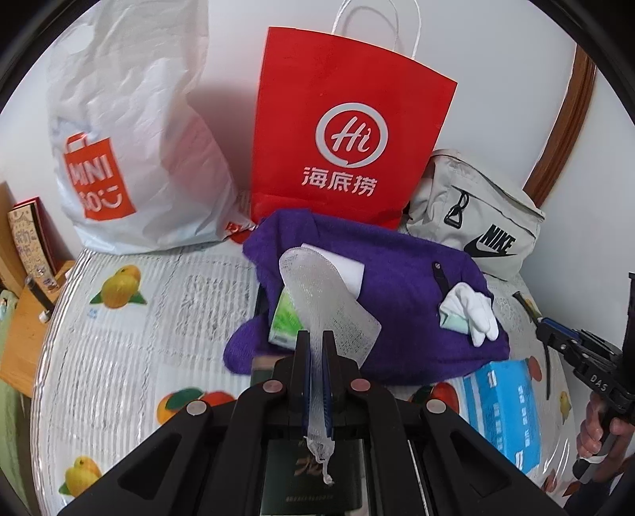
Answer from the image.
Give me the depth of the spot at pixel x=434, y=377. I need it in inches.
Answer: It's roughly 9.0 inches from the lens.
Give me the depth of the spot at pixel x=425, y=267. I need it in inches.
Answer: I'd say 14.3 inches.
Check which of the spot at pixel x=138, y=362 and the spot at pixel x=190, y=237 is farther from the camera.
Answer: The spot at pixel x=190, y=237 is the farther one.
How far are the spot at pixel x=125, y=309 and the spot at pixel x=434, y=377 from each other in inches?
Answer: Just about 14.1 inches.
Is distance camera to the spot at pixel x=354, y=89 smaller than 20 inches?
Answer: Yes
